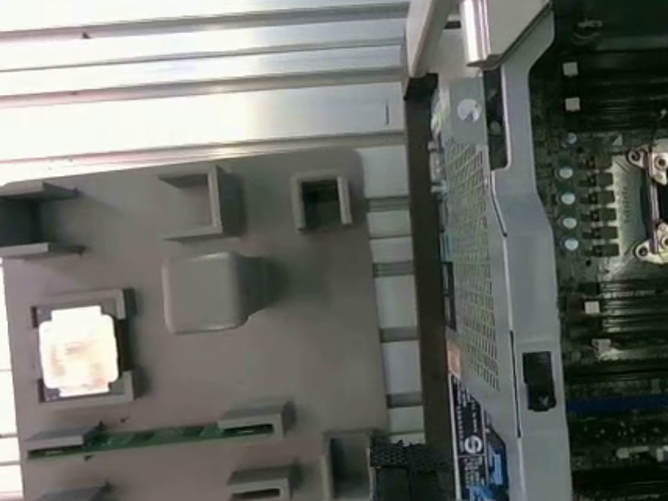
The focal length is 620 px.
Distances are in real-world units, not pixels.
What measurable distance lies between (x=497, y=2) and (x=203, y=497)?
0.312 metres

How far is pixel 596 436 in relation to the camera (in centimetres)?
29.9

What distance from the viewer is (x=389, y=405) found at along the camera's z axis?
37.6 cm

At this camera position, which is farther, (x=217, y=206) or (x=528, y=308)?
(x=217, y=206)

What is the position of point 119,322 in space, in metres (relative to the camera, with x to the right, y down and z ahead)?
(-0.123, 0.041, 0.363)

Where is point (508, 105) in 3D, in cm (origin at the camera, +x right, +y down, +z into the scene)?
(6.3, -5.3, 22.0)

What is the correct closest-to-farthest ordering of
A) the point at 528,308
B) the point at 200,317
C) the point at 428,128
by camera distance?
the point at 528,308
the point at 200,317
the point at 428,128

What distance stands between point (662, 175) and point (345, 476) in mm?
254

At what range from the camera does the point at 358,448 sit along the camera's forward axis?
0.360m

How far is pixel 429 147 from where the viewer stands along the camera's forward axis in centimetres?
34.9

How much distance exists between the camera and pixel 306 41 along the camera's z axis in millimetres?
380

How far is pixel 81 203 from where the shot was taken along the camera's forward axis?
37.5 centimetres

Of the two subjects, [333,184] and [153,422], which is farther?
[153,422]

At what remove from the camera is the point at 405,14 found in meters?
0.379

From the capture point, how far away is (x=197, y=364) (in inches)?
14.63

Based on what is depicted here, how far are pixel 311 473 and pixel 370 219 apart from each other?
0.508ft

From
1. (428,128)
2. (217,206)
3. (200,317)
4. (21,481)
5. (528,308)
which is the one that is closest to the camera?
(528,308)

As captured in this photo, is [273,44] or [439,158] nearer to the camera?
[439,158]

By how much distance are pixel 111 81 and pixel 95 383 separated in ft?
0.592

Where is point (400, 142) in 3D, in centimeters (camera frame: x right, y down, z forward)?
(4.1, -6.6, 37.7)

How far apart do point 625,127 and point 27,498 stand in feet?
1.354

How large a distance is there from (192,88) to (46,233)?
12.3 centimetres

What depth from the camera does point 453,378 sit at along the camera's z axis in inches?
13.98
